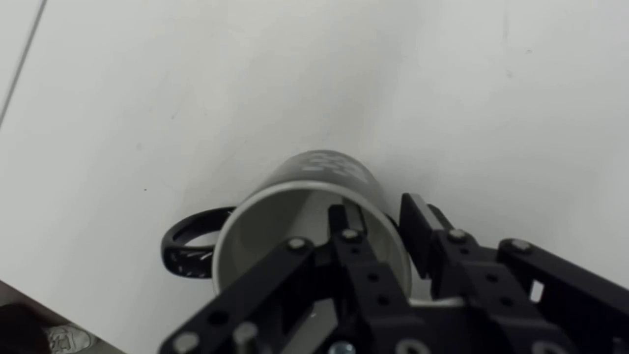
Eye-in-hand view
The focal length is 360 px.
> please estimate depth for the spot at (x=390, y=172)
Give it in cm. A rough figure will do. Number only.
24
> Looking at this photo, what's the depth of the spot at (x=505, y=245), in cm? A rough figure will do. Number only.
12
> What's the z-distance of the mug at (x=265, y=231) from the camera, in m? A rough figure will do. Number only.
0.22
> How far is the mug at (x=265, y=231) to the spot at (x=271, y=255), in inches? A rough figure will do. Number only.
4
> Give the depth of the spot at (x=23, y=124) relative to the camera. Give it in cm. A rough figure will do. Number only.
25
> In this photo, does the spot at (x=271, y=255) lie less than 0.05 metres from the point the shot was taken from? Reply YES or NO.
NO
